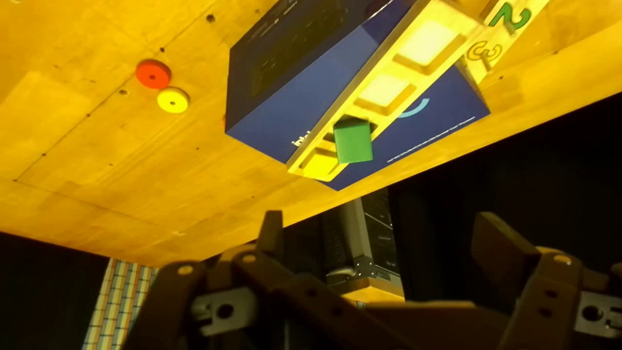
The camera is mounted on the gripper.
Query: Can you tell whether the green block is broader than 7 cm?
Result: no
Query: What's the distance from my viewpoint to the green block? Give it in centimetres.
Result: Its depth is about 31.6 cm.
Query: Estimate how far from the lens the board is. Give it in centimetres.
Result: The camera is 29.6 cm from the board.
